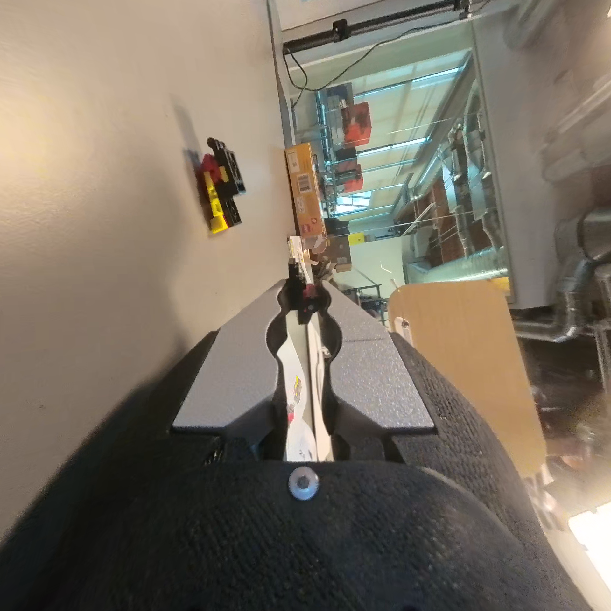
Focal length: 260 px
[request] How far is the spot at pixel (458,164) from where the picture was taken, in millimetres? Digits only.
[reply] 3846
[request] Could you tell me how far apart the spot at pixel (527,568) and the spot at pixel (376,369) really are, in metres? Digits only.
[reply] 0.047
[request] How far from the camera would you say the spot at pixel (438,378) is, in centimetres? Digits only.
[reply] 7.7
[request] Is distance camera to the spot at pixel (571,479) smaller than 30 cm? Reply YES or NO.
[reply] NO
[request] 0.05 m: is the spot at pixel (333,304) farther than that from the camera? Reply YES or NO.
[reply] YES
